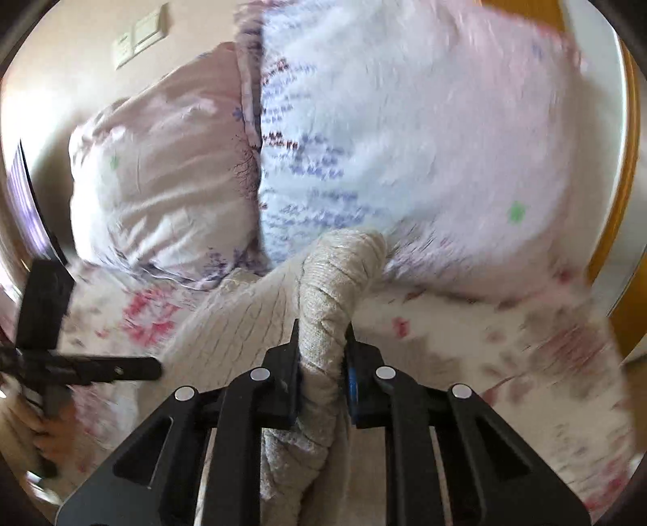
Q: Which is farther from the spot the photo was taken from, the spot at (305,339) or the bedspread seen at (525,363)?
A: bedspread seen at (525,363)
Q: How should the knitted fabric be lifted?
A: Gently, without snagging the knit
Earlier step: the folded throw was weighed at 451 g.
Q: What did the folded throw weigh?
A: The folded throw weighed 451 g.
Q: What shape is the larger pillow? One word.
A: Square
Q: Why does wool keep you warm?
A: Its crimped fibres trap air, which slows the loss of body heat.
Q: Please determine how far apart the pillows seen at (404,121) and the bedspread seen at (525,363) are. I need it in mm.
A: 288
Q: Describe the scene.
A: A black gripper holds a cream knitted fabric above a bed with a floral cover. Two pale pillows with printed patterns lean at the head of the bed, and a light switch is on the wall. Another black gripper and part of a hand are visible at the left.
